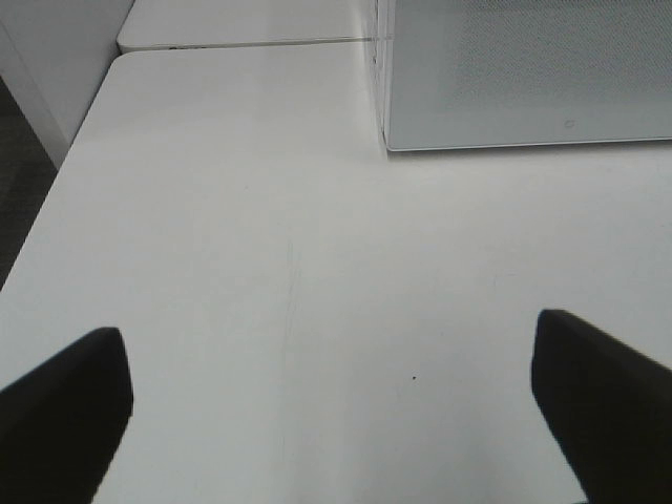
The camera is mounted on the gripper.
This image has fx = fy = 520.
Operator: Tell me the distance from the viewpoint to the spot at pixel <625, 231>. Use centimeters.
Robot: 46.1 cm
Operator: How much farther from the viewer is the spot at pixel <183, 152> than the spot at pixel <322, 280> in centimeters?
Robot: 12.6 cm
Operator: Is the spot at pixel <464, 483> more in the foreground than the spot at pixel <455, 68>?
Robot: yes
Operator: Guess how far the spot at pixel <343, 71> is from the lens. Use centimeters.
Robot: 66.0 cm
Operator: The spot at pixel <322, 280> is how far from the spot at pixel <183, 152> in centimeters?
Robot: 23.7 cm
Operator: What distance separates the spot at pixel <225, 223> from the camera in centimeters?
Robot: 49.5 cm
